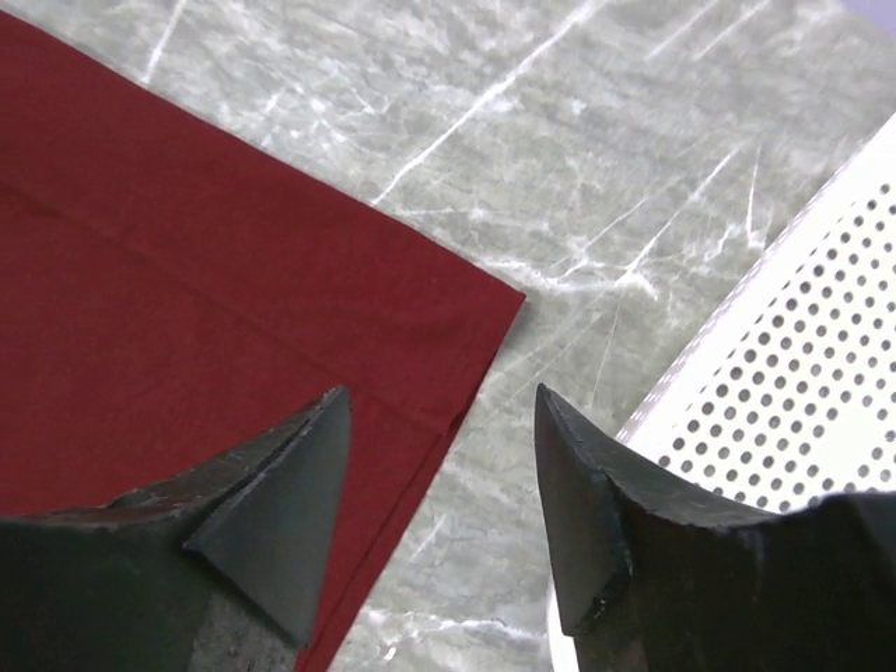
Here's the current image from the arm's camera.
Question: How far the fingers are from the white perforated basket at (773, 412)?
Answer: Around 0.219 meters, I'd say.

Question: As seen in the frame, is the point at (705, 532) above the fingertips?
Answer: No.

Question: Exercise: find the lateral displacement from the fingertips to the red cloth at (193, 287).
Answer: Estimate: 0.127 meters left.

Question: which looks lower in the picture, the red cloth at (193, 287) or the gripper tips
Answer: The gripper tips are lower in the picture.

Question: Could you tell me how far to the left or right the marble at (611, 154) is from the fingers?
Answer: Something like 0.085 meters right.

